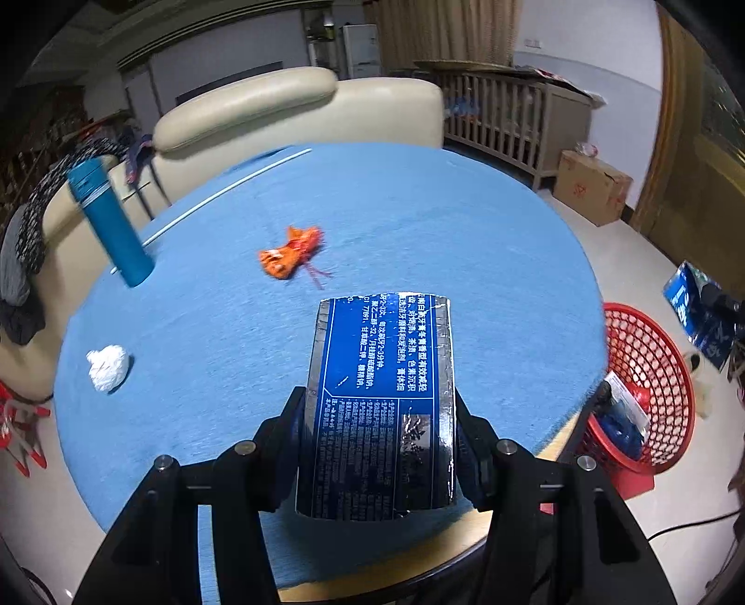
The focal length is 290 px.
The blue wrapper seen at (378, 427) measures 2.0 inches across.
The depth at the tall teal flask is 12.2 inches.
A straight line from the blue wrapper seen at (378, 427) to the tall teal flask seen at (133, 257) would be 17.3 inches long.
The camera is separated from the blue wrapper seen at (378, 427) by 3.5 inches.
